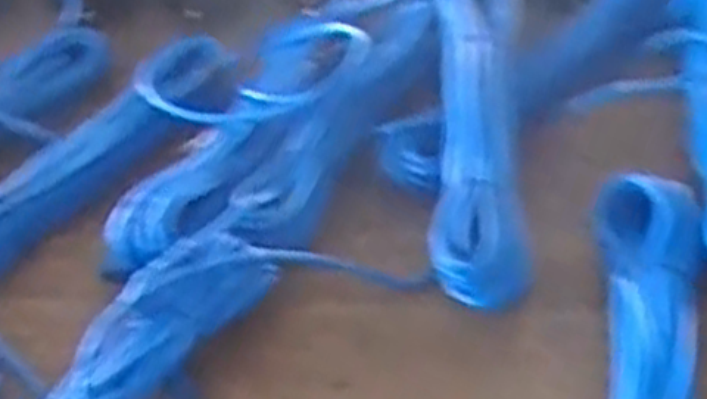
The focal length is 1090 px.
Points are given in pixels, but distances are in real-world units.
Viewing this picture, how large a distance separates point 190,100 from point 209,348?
0.293 metres

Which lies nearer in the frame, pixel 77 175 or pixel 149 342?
pixel 149 342

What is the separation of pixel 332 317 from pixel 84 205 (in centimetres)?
24.9

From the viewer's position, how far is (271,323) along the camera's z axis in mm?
801

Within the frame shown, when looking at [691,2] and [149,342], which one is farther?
[691,2]

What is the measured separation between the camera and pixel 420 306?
84.0 cm

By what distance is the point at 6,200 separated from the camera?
87.3 cm

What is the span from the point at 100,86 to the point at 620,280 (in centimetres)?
51.2

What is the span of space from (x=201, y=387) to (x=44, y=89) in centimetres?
39.0

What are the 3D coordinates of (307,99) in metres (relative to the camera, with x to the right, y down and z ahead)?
(-0.040, -0.087, 0.941)

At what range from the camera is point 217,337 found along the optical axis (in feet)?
2.541

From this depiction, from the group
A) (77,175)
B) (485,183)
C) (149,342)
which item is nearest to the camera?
(149,342)

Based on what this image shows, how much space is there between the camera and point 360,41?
36.73 inches

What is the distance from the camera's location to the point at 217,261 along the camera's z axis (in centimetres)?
79.8

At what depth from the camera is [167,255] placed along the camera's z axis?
783 mm

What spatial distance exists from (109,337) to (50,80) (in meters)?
0.362

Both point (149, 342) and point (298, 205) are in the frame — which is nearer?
point (149, 342)

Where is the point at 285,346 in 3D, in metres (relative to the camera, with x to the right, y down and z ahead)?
(-0.050, 0.107, 0.789)

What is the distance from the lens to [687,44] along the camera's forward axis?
96.0cm

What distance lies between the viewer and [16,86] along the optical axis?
1.007 meters

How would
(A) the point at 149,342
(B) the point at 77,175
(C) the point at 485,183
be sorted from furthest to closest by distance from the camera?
(B) the point at 77,175
(C) the point at 485,183
(A) the point at 149,342

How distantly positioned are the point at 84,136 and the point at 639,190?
464 mm

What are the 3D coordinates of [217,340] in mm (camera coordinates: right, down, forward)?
(-98, 101, 774)
